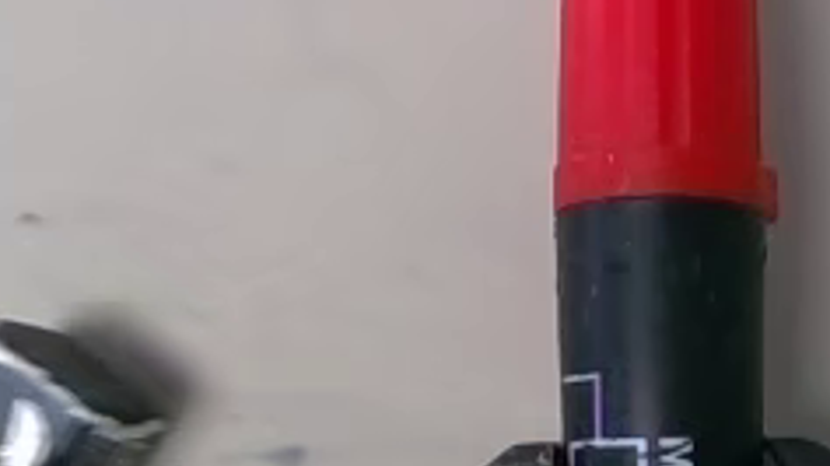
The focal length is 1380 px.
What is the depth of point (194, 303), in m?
0.142
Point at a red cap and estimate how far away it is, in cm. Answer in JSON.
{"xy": [663, 8], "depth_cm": 11.6}
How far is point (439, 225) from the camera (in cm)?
13.9
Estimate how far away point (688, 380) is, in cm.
11.4
